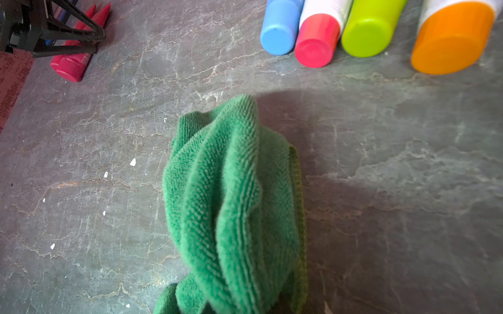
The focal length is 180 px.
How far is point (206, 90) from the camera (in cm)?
18.4
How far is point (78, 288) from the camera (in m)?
0.190
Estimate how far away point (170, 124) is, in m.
0.194
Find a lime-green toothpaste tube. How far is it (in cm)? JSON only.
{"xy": [367, 35], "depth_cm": 11.0}
